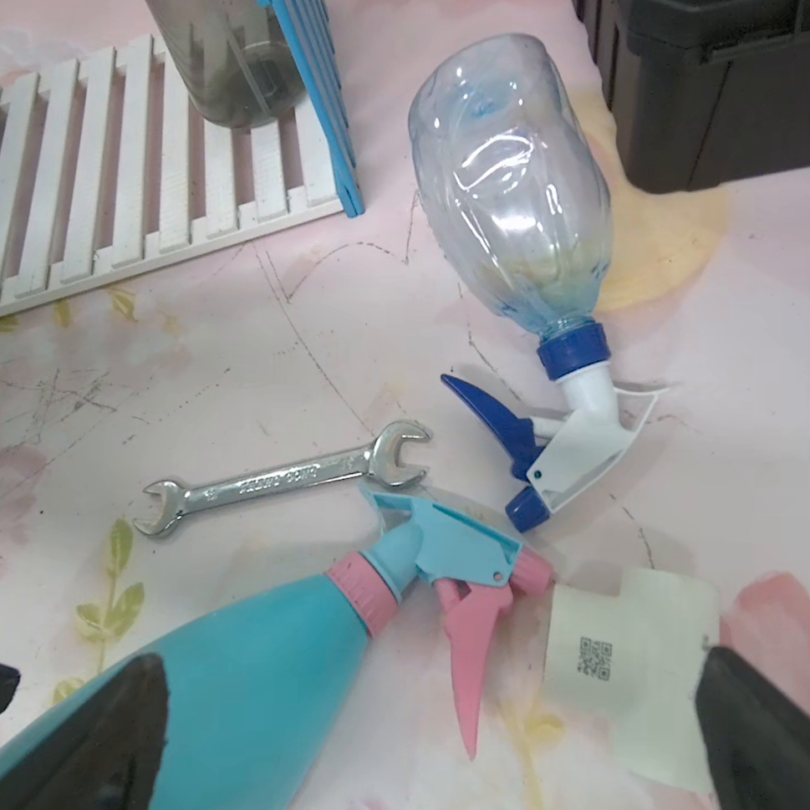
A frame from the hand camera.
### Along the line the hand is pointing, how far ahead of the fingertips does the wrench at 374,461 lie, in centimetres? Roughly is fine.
About 16 cm along the axis.

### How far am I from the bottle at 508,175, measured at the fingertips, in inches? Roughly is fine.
roughly 8 in

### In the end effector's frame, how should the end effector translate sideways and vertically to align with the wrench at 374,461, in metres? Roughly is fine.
You'd move 0.03 m to the left and 0.07 m down.

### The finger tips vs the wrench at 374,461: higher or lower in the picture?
The finger tips are lower in the picture.

